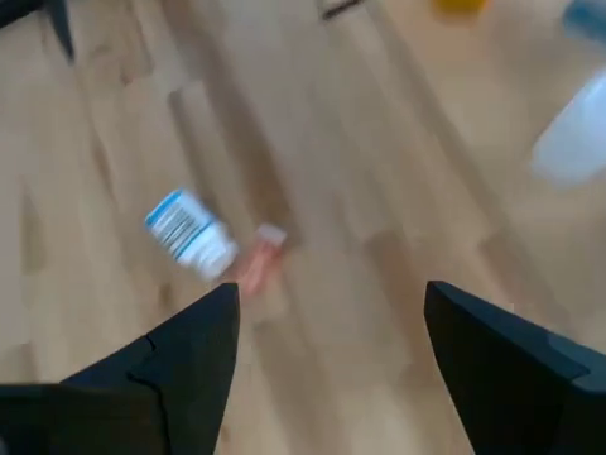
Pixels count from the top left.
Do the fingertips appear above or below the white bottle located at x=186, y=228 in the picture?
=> below
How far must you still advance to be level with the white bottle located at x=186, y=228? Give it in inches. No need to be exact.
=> 10 in
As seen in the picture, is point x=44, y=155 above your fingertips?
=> yes
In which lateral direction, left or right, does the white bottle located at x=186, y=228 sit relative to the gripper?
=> left
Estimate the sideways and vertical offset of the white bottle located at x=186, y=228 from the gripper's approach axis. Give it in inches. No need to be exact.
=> left: 5 in, down: 3 in
